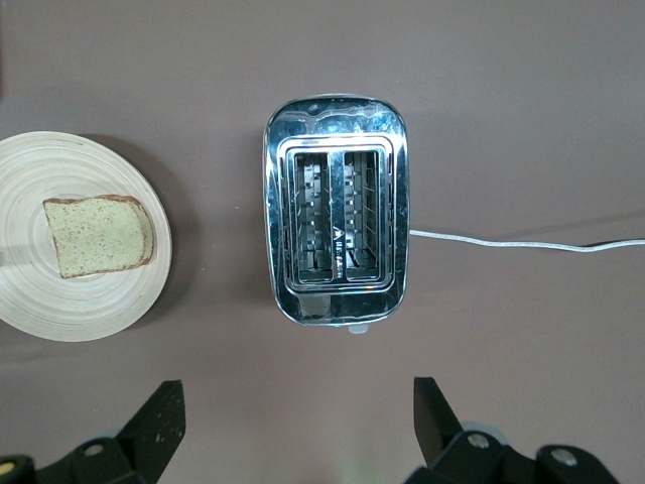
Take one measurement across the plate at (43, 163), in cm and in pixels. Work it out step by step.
Physical size ~ 29.8 cm
Edges: (85, 138), (85, 340)
Size in the image = 340 - 138 = 202 px
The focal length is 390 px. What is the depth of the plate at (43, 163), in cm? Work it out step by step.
Depth = focal length * physical size / size in the image = 390 * 29.8 / 202 = 57.5 cm
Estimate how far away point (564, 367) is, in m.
0.663
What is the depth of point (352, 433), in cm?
67.0
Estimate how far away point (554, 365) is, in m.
0.662
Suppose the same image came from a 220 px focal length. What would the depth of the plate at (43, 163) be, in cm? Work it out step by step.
Depth = focal length * physical size / size in the image = 220 * 29.8 / 202 = 32.5 cm
